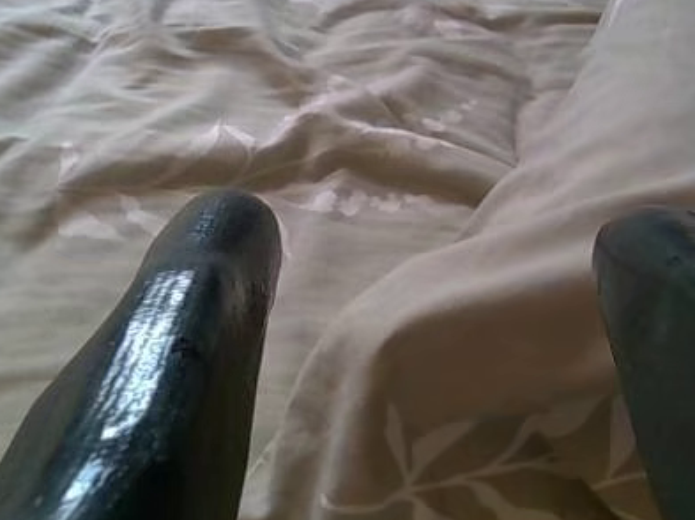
Query: What's the depth to the surface at [374, 264]?
(A) 0.249 m
(B) 0.359 m
Result: B
Query: I need to know which of the surface at [441, 347] and the surface at [253, 151] is farther from the camera.
(A) the surface at [441, 347]
(B) the surface at [253, 151]
Result: B
Query: How far back from the lens is the surface at [510, 145]?
(A) 0.759 m
(B) 1.359 m
(C) 2.435 m
(D) 0.423 m
Result: D
Query: How much farther off is the surface at [9, 321] than the surface at [676, 179]?
(A) 0.082 m
(B) 0.300 m
(C) 0.157 m
(D) 0.043 m
Result: A
Query: If I'm looking through this camera, how far away is the surface at [329, 474]?
(A) 0.391 m
(B) 0.261 m
(C) 0.584 m
Result: B
